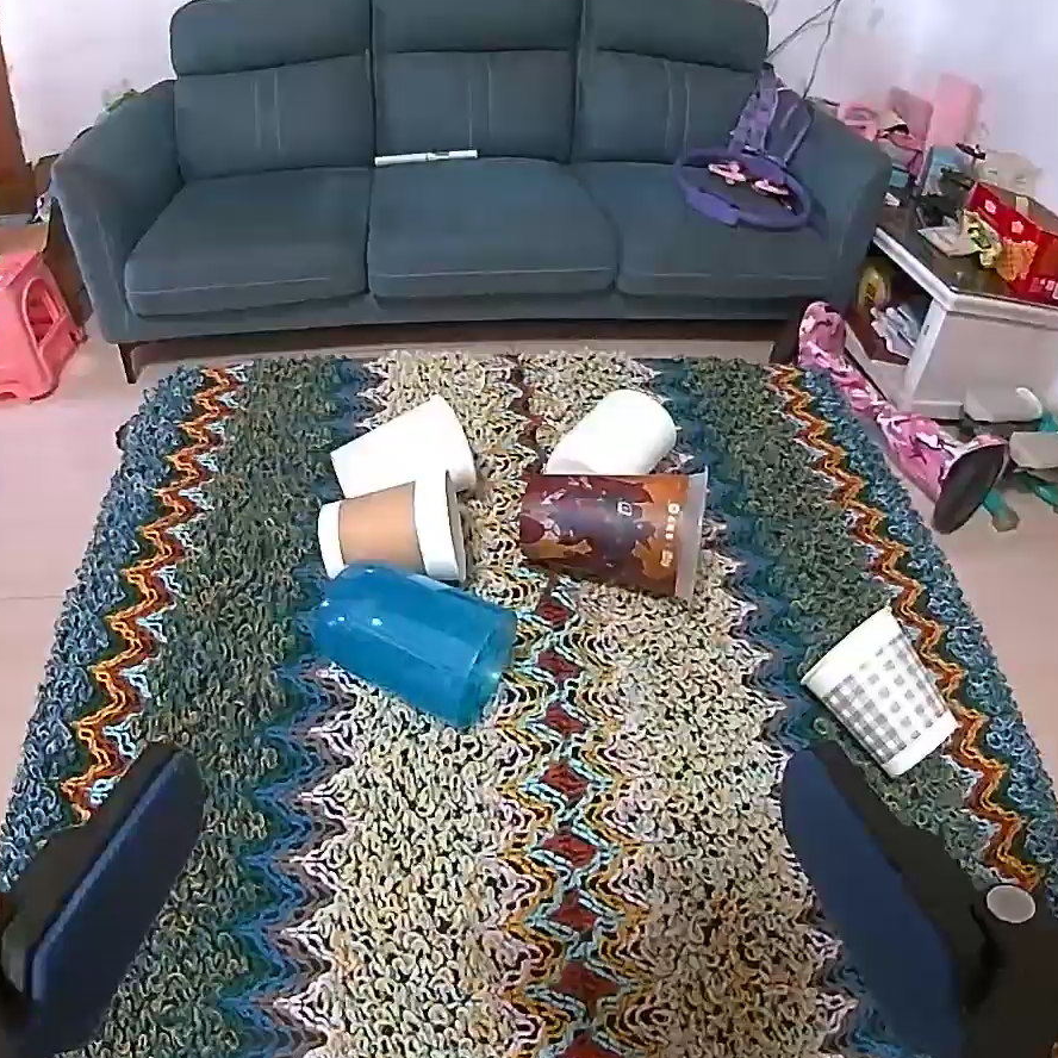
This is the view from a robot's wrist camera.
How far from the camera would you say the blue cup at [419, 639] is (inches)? 15.0 in
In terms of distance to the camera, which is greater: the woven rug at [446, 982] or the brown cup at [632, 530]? the brown cup
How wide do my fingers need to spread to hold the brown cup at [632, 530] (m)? 0.065 m
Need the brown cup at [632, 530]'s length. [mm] 112 mm
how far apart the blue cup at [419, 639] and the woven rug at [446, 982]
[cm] 17.7 cm
